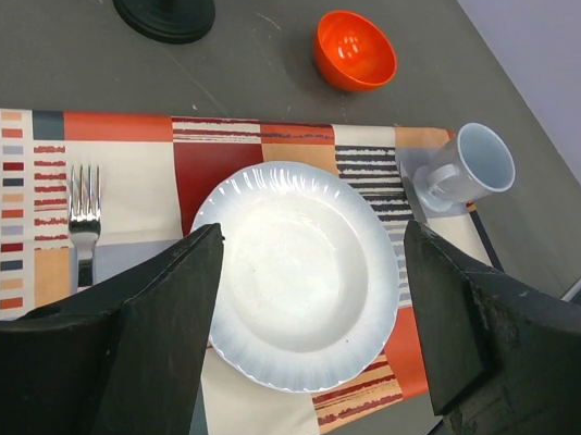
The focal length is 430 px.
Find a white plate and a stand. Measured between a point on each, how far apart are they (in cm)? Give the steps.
White plate: at (307, 308), depth ≈ 39.9 cm
Stand: at (171, 12), depth ≈ 47.1 cm
Gap in the image plane ≈ 34.2 cm
Depth gap = 47.1 − 39.9 = 7.2 cm
Total distance = √(gap in the image plane² + depth gap²) = √(34.2² + 7.2²) = 34.9 cm
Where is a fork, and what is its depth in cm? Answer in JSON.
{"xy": [84, 188], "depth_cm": 36.4}
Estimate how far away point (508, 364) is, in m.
0.069
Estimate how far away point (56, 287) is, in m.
0.327
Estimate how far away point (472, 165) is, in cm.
52.5
